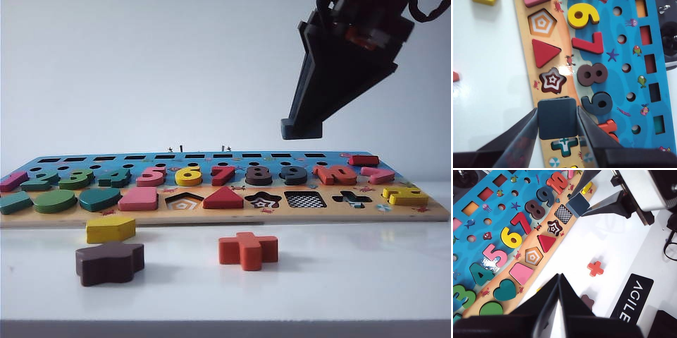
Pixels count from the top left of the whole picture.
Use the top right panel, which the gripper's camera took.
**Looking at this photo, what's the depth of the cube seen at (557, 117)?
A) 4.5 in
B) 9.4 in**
A

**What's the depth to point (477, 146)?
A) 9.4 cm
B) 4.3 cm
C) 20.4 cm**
C

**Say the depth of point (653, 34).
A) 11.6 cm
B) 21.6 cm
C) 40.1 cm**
B

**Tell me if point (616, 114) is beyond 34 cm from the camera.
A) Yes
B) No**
B

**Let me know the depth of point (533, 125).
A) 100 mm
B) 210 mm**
A

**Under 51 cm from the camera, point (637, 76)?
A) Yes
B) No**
A

